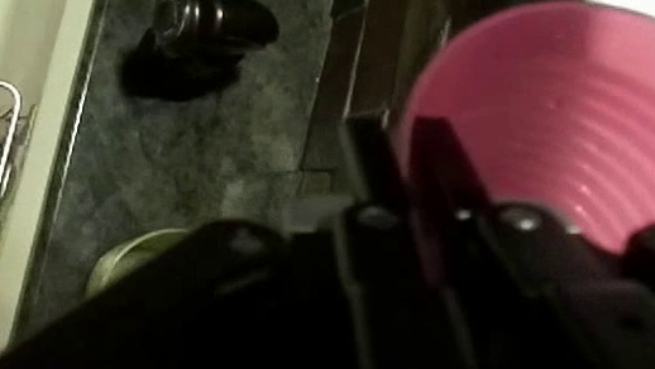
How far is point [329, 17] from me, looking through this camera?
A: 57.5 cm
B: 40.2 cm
A
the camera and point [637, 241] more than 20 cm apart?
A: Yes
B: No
B
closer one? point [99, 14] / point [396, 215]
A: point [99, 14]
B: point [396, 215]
B
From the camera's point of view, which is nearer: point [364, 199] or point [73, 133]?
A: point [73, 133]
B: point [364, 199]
B
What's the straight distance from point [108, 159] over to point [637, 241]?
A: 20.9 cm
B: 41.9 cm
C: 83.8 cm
B
